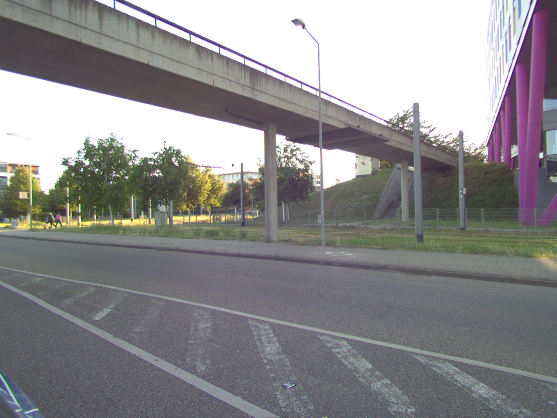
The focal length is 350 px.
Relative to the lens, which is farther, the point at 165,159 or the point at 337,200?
the point at 337,200

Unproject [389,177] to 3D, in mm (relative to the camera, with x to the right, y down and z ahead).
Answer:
(13660, -3784, 42570)

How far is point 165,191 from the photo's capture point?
2322cm

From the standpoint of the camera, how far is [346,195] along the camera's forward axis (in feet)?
142

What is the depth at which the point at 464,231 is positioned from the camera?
21.2 m

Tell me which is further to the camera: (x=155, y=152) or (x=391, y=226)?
(x=391, y=226)

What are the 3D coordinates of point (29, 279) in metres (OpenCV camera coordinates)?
(-5.73, 1.58, 8.01)

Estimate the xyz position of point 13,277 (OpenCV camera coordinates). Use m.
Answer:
(-6.24, 1.57, 8.18)

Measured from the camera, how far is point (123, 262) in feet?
36.8

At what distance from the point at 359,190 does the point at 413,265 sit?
113 ft

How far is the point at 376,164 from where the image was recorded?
47.2 meters

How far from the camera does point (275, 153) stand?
685 inches

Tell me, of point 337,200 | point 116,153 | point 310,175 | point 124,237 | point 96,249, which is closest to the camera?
point 96,249

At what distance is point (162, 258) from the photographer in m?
12.2

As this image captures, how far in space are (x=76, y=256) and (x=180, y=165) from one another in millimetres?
11784

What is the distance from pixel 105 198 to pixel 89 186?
8.45 ft

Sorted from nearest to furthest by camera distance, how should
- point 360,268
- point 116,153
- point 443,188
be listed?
1. point 360,268
2. point 116,153
3. point 443,188

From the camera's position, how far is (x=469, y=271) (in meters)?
8.34

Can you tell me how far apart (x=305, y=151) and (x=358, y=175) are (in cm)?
1586

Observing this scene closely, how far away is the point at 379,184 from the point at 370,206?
4.77 m

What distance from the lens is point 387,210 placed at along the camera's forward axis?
39.8 meters

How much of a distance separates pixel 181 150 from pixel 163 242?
25.9 feet

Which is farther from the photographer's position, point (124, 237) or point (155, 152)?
point (155, 152)
